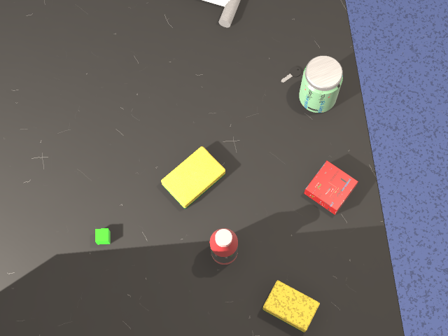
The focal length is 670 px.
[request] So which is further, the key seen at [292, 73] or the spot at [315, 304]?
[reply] the key seen at [292, 73]
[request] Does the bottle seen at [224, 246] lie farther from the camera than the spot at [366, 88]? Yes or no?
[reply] No.
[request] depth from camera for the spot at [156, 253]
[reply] Somewhere near 1.29m.
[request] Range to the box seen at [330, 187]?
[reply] Looks like 1.30m.
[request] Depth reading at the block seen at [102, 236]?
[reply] The block seen at [102, 236] sits about 1.27m away.
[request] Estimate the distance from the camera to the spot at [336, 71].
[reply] Estimated at 1.29m.
